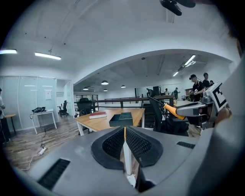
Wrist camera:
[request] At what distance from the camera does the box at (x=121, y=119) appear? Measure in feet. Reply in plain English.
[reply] The photo places the box at (x=121, y=119) at a depth of 1.8 ft.
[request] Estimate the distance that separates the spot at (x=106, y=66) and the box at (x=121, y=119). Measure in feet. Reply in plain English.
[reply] Going straight from the spot at (x=106, y=66) to the box at (x=121, y=119) covers 6.2 ft.
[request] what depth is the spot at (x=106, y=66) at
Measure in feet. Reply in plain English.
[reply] The spot at (x=106, y=66) appears at a camera distance of 6.0 ft.
